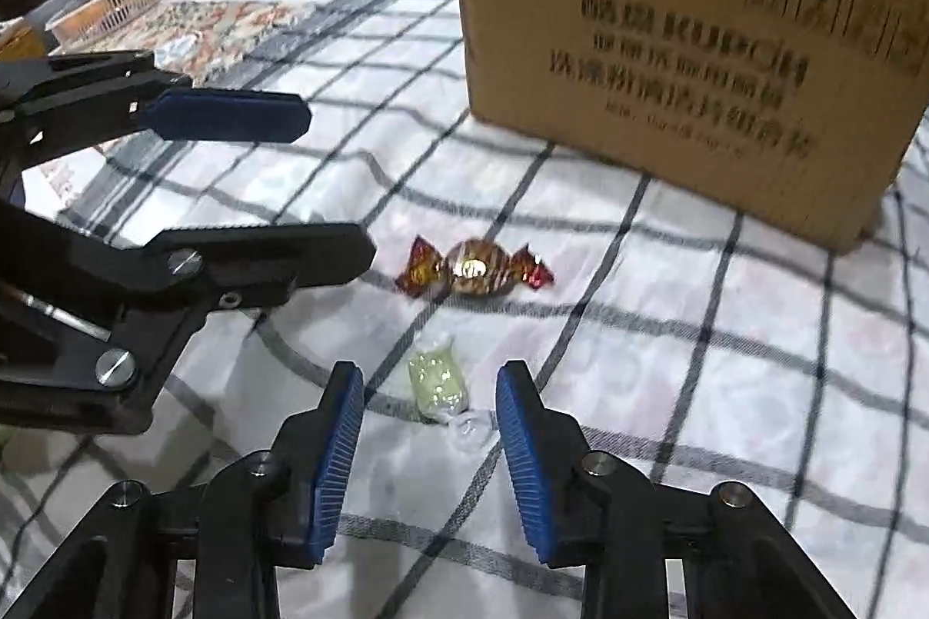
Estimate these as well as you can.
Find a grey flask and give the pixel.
no grey flask visible
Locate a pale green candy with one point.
column 440, row 387
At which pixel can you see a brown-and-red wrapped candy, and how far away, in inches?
column 474, row 268, 7 inches
